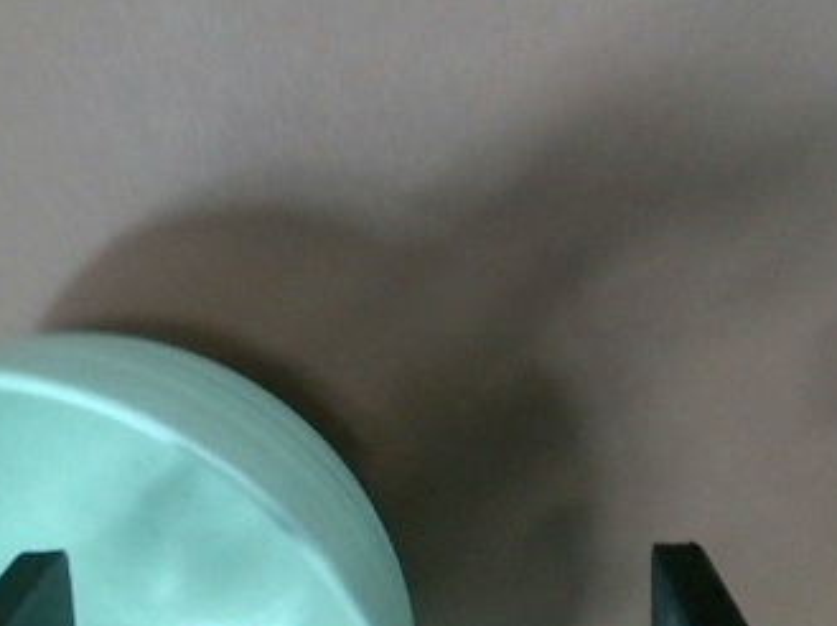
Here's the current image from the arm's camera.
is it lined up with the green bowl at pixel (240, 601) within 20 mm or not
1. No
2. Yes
1
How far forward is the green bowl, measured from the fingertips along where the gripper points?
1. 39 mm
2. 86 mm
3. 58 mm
3
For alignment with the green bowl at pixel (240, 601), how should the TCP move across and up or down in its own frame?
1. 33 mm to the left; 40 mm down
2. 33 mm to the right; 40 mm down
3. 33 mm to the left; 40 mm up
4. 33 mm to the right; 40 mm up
1
